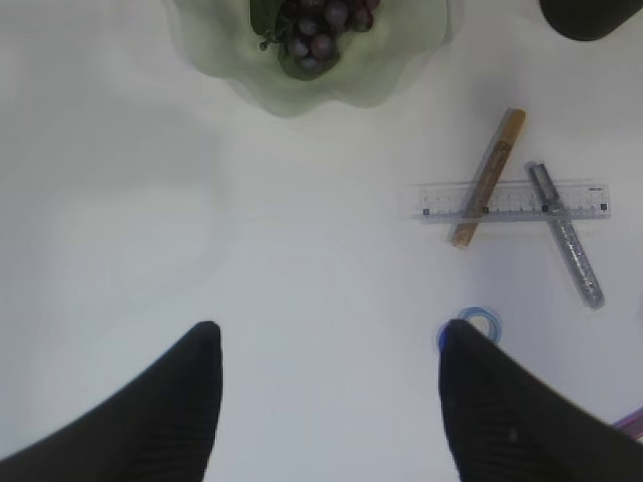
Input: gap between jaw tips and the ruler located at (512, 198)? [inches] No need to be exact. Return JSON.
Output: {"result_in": 14}
